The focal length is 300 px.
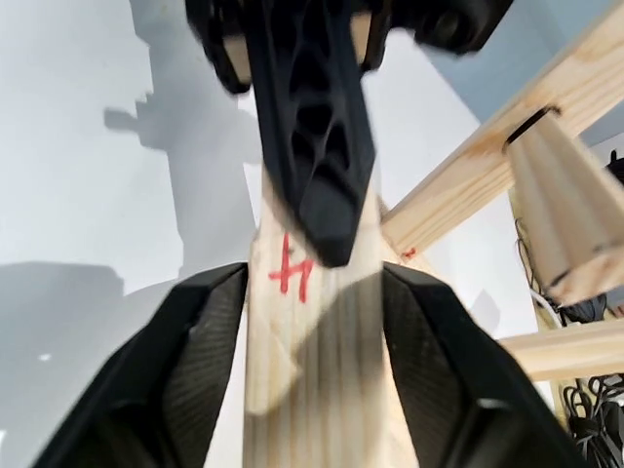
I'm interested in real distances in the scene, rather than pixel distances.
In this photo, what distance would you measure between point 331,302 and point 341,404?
0.03 meters

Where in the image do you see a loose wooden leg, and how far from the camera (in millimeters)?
(322, 391), 80 millimeters

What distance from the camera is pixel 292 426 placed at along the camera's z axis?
0.258 feet

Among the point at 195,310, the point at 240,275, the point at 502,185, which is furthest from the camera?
the point at 502,185

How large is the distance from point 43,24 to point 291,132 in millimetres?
163

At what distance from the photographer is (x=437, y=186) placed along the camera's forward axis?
0.18m

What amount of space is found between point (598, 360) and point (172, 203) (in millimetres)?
290

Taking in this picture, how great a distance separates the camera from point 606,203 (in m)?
0.08

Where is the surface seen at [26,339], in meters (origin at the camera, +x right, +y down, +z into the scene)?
(-0.099, 0.031, 0.101)

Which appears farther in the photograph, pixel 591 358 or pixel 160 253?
pixel 591 358

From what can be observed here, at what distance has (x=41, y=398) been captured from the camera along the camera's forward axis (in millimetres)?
98

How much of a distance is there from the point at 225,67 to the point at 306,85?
4.0 centimetres

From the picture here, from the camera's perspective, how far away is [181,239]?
0.15 m

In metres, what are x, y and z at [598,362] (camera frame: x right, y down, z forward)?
(0.196, 0.076, 0.200)

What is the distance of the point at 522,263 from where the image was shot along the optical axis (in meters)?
0.48

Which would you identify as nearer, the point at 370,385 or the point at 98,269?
the point at 370,385

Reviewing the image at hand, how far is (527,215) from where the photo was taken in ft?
0.34

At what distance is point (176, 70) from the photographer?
18.3 cm
